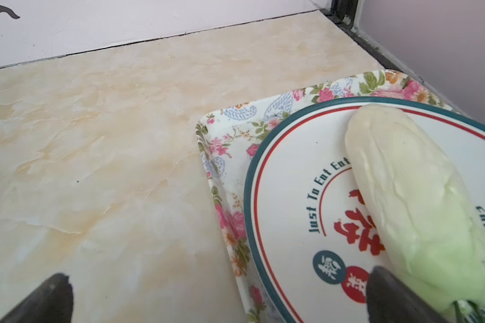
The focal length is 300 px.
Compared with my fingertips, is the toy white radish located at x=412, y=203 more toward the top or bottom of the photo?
The toy white radish located at x=412, y=203 is closer to the top edge than the fingertips.
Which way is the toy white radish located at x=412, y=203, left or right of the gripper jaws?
For alignment with the toy white radish located at x=412, y=203, the direction of travel is right.
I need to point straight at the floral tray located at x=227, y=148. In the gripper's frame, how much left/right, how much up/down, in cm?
To center the floral tray located at x=227, y=148 on the tool axis, the gripper moves 0.5cm to the right and 5.5cm down.
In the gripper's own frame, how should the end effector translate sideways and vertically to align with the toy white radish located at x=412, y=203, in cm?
The in-plane displacement from the gripper axis to the toy white radish located at x=412, y=203 amounts to 10.6cm to the right and 2.6cm down.
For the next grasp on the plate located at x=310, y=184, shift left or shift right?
The plate located at x=310, y=184 is positioned to the gripper's right.
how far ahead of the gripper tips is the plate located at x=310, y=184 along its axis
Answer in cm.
In the pointing direction, the distance still to close between the jaws and the plate located at x=310, y=184 is 11.6cm.
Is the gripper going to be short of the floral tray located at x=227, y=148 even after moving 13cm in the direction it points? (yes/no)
yes
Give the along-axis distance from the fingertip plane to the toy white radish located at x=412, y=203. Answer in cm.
Along the gripper's pointing direction, the toy white radish located at x=412, y=203 lies ahead of the fingertips by 6.8cm.
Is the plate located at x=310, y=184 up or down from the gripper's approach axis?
For pointing at the plate located at x=310, y=184, the required vertical shift in gripper coordinates is down.
